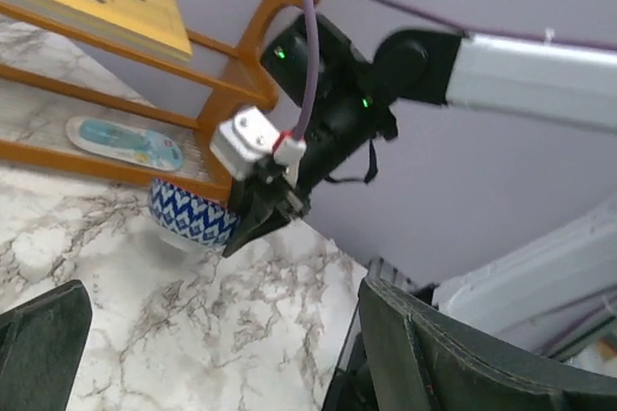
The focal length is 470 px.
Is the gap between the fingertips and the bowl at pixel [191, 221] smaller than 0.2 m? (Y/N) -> N
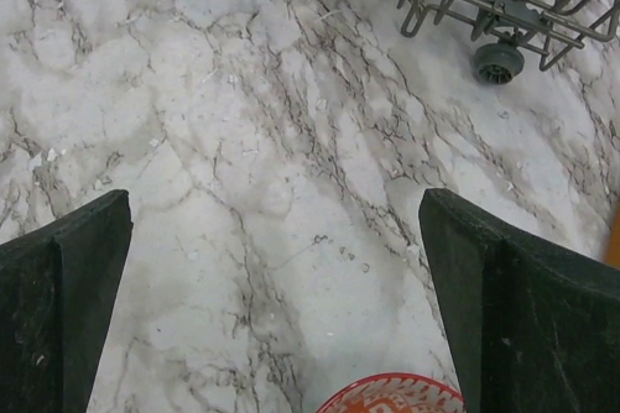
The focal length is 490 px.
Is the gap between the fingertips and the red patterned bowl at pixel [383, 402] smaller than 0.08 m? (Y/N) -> N
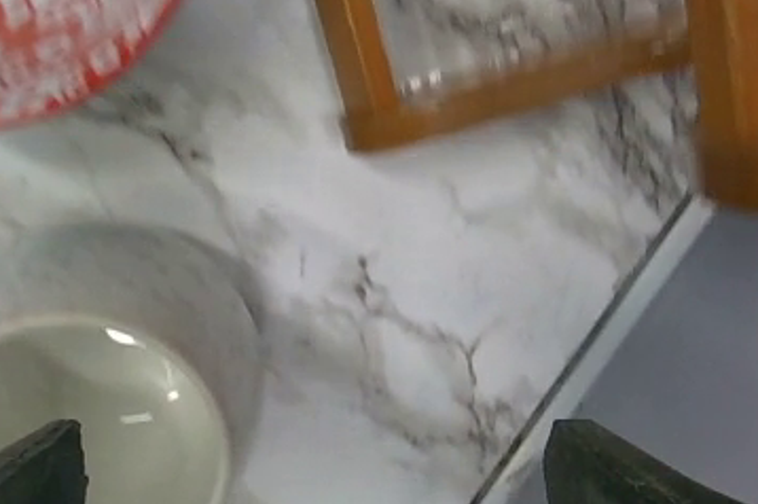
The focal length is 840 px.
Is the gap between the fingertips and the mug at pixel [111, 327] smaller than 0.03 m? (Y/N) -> N
